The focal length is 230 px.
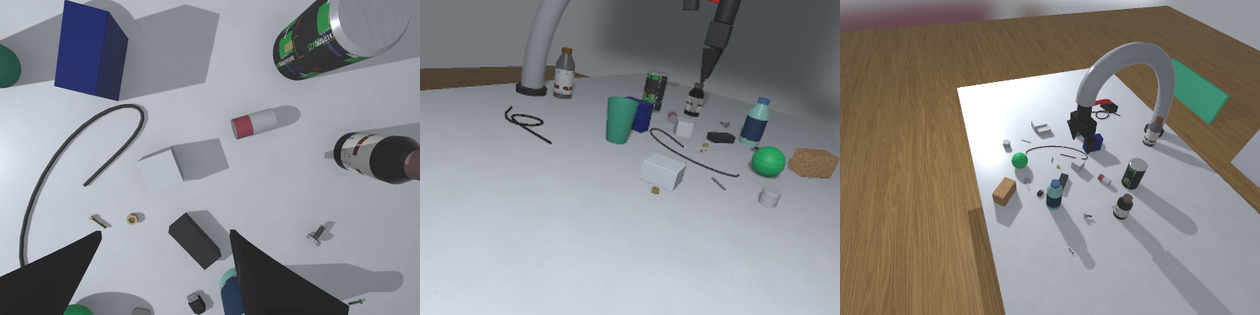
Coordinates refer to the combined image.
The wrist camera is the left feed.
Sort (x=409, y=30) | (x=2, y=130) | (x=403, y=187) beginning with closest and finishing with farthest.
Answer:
(x=2, y=130), (x=409, y=30), (x=403, y=187)

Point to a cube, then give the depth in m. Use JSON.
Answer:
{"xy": [161, 170], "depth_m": 0.258}

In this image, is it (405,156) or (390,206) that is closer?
(405,156)

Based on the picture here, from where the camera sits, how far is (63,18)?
7.69 inches

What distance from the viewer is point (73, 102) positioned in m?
0.274

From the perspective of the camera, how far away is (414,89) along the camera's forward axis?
0.317 meters

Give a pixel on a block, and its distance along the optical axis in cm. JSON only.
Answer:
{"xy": [194, 241], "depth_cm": 29.8}

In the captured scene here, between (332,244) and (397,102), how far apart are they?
0.709 feet

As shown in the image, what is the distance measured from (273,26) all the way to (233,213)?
24.4 cm

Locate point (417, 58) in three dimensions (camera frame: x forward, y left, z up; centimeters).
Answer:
(31.0, -27.2, 13.1)

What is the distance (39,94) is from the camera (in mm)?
268

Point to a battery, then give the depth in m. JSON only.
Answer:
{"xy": [254, 123], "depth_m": 0.275}

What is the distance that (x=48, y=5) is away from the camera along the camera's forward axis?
0.255m

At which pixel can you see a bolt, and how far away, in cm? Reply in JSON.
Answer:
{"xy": [97, 221], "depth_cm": 29.7}

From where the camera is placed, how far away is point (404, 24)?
17.7cm

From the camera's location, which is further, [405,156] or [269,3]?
[269,3]

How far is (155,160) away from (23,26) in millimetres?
210

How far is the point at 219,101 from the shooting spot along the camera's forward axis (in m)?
0.292

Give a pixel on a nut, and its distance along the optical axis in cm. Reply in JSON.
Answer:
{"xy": [130, 220], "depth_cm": 30.2}

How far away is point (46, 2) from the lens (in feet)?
0.833

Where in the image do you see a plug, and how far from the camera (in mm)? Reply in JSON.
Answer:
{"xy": [196, 304], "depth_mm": 324}

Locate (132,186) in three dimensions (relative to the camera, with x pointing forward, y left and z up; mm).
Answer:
(298, 101, -37)

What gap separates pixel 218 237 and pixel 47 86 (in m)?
0.286
